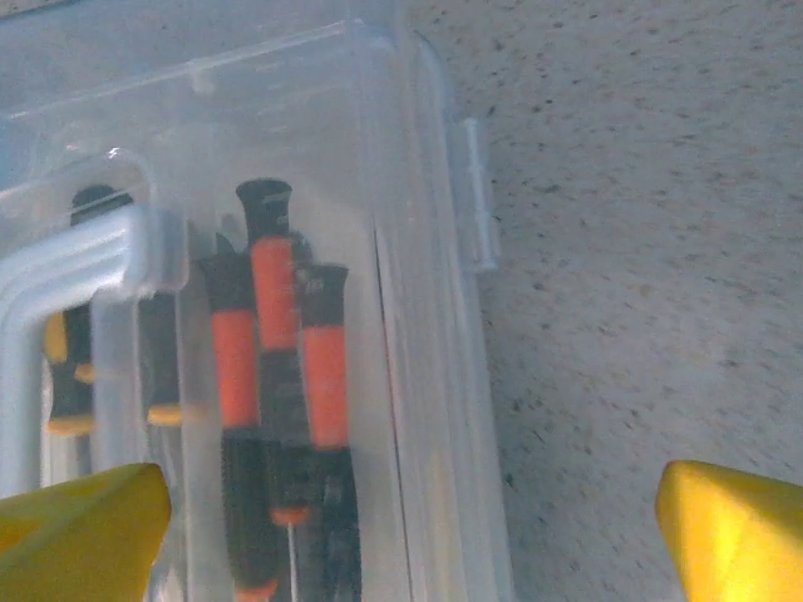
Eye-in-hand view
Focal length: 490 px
How far am I from the moulded handle near <63, 269>, measured at the fingertips? Answer in a sentence. -> The straight-line distance between the gripper tips and the moulded handle near <63, 269> is 100 mm.
